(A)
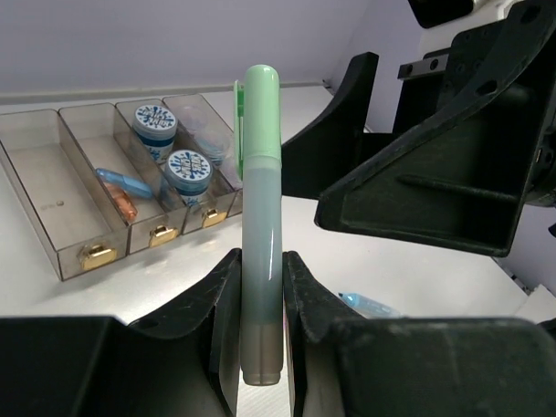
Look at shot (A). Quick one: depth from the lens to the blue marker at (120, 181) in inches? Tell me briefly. Maybe 18.9 inches.
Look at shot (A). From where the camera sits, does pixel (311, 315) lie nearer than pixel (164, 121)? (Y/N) Y
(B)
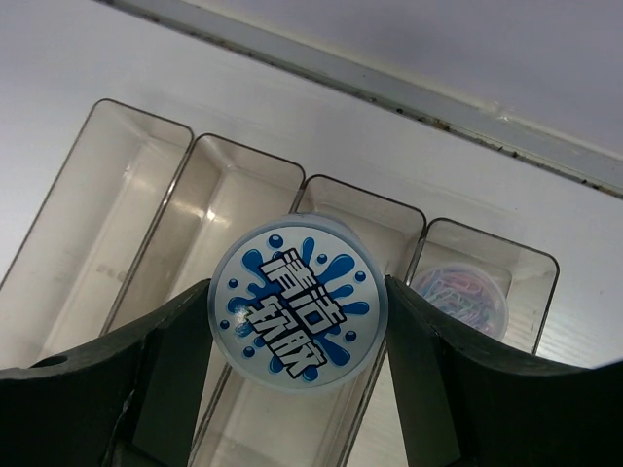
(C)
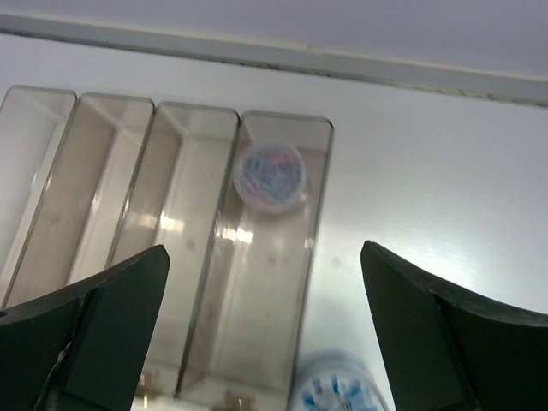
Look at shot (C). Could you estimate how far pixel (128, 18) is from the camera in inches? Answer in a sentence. It's roughly 15.9 inches from the lens.
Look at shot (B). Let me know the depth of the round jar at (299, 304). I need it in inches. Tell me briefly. Somewhere near 5.3 inches.
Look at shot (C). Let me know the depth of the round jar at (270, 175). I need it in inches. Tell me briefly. Depth: 11.1 inches.
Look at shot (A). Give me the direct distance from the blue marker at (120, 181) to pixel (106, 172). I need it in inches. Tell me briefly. Around 0.9 inches, point to point.
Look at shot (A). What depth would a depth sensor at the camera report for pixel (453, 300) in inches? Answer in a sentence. The camera is 24.4 inches from pixel (453, 300).
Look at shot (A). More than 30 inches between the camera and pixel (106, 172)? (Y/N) N
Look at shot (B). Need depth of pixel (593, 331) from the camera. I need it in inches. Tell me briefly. Close to 10.4 inches.
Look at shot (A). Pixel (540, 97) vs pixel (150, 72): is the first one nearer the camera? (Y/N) Y
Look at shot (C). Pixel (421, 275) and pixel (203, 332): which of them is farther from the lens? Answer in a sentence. That would be pixel (203, 332).
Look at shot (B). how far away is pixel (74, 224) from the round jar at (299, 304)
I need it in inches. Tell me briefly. About 9.1 inches.
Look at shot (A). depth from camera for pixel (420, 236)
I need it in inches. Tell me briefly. 5.5 inches from the camera.
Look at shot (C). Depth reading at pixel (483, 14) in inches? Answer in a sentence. It's roughly 11.1 inches from the lens.
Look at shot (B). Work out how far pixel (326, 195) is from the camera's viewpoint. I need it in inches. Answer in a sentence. The depth is 9.9 inches.
